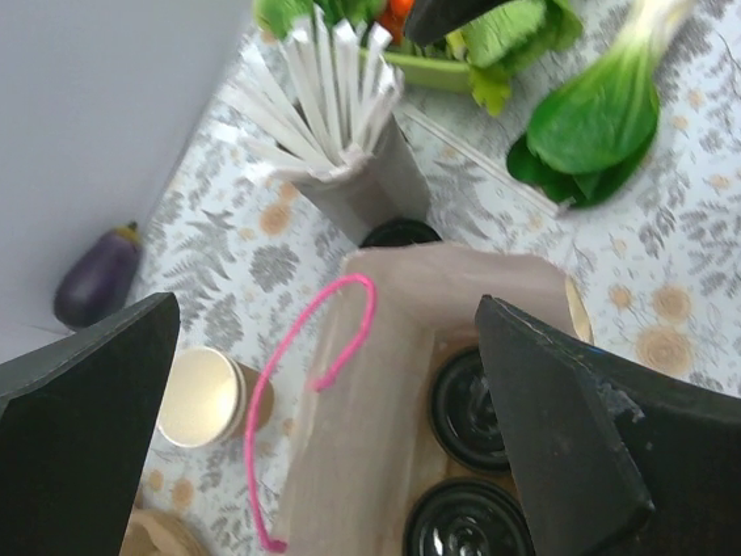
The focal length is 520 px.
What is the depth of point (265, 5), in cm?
56.2
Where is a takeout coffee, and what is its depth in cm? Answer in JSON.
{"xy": [209, 388], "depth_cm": 45.8}
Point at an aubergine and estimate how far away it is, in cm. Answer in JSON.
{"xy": [93, 290], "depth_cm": 60.8}
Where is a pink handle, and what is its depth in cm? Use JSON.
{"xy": [318, 384], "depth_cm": 25.8}
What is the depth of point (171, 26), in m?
0.654
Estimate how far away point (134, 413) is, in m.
0.119
